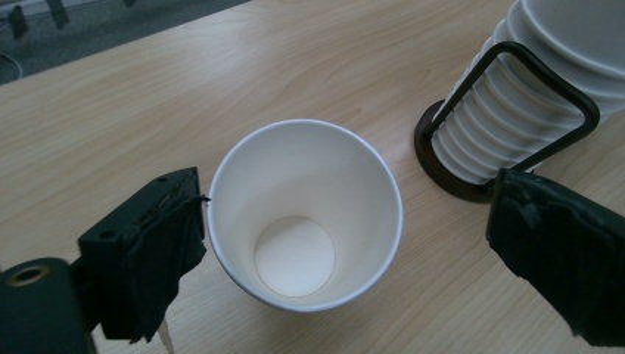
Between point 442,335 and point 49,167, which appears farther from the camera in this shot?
point 49,167

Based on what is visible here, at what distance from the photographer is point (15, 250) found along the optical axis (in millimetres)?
221

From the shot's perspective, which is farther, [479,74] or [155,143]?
[155,143]

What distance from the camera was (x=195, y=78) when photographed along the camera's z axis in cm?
30.5

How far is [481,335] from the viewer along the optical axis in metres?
0.225

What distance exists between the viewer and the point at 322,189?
0.668 feet

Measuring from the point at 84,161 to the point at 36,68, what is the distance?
3.733ft

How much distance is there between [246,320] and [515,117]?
0.217 m

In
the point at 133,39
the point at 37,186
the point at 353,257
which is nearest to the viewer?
the point at 353,257

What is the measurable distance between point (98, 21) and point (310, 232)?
1381mm

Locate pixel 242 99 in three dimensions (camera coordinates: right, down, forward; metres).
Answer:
(-0.066, -0.073, 0.300)

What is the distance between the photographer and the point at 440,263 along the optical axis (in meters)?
0.246

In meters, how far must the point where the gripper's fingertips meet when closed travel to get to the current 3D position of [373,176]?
0.053

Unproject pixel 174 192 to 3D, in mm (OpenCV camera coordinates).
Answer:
(-35, 4, 81)

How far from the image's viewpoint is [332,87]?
31.7 cm

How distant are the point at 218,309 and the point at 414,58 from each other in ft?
1.020

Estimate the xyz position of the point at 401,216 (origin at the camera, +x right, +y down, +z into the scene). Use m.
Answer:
(0.039, 0.017, 0.141)

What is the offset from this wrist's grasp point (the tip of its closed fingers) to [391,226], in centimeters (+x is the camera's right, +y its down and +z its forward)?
(2.6, 2.0, 3.4)

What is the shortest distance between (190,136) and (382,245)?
0.654ft

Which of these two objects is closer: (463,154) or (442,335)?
(442,335)

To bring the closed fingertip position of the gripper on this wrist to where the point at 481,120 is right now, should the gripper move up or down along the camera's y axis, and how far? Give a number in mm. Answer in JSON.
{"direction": "up", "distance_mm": 41}

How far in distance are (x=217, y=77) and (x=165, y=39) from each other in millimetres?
74

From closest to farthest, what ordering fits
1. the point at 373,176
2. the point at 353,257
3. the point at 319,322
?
the point at 373,176
the point at 353,257
the point at 319,322

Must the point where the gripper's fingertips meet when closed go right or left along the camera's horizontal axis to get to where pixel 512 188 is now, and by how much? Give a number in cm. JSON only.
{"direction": "right", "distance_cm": 4.0}

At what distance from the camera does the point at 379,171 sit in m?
0.155

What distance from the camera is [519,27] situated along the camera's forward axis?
0.174 m

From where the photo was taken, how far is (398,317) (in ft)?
0.740
